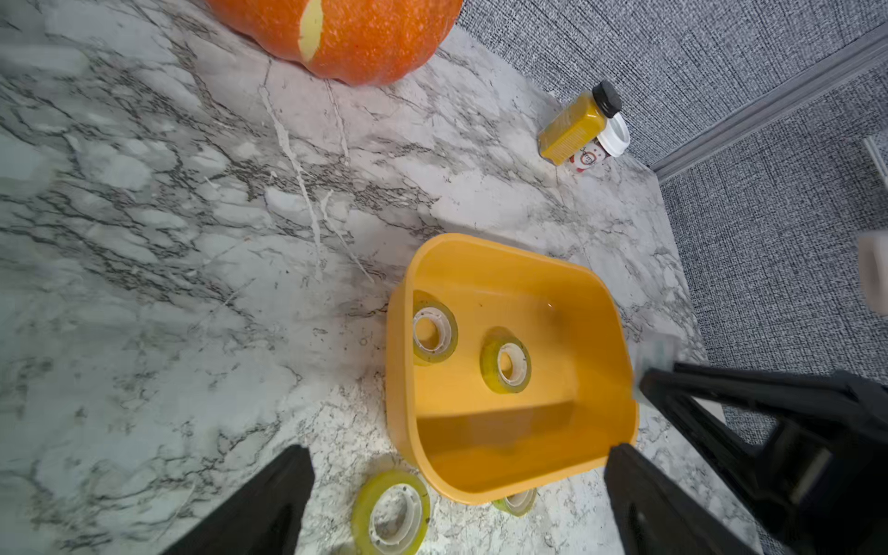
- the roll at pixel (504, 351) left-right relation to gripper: right
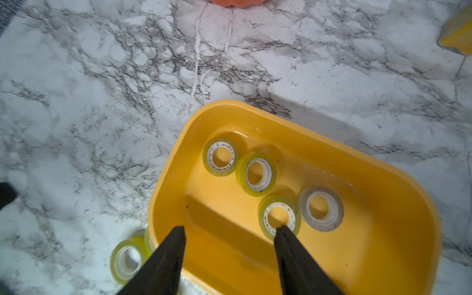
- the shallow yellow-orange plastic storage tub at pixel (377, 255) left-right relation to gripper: right
